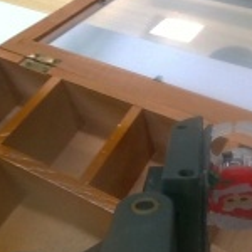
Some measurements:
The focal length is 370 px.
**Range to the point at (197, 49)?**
0.306 m

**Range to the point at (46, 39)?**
0.298 m

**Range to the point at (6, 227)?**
0.251 m

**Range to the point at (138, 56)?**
0.319 m

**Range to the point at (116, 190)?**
0.228 m

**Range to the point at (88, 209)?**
0.202 m

